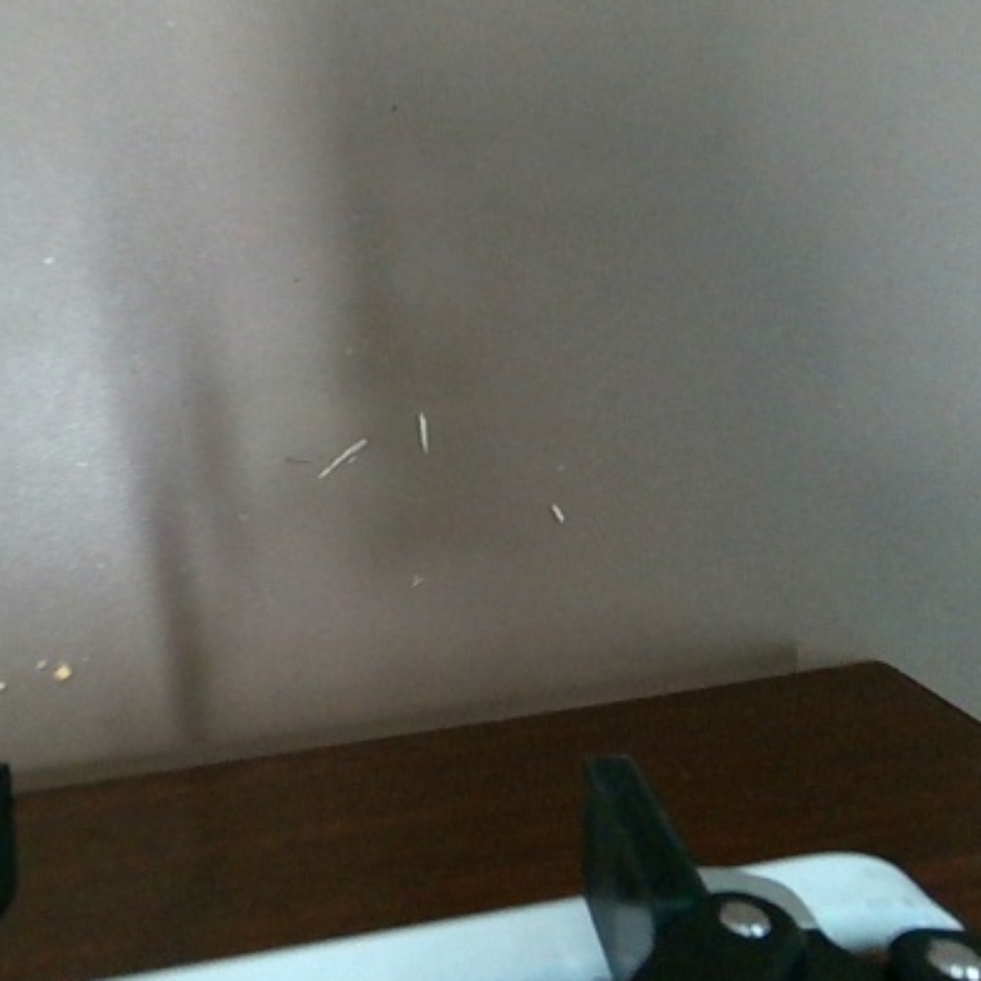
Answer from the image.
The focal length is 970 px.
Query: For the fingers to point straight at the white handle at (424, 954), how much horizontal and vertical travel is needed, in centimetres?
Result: 2.1 cm to the right and 2.3 cm down should do it.
